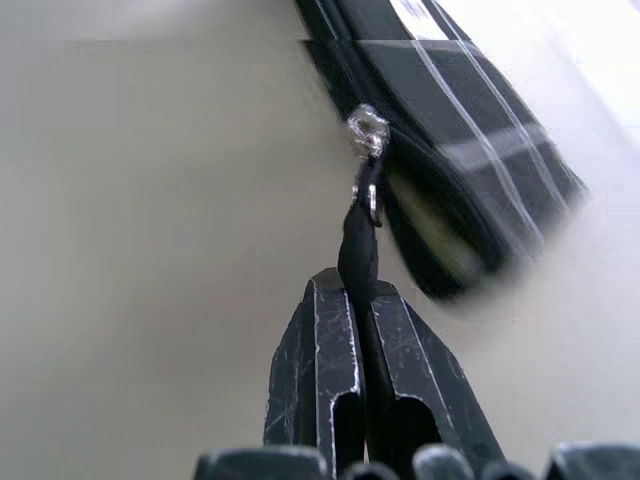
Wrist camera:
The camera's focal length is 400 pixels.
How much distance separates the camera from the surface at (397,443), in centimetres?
about 6.1 centimetres

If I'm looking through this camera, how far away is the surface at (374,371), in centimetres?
about 6.5 centimetres

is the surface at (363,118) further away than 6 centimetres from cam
yes

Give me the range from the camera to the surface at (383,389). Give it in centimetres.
about 6.1 centimetres

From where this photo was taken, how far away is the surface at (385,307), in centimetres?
about 7.3 centimetres

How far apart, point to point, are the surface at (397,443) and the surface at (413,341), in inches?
about 0.6 inches

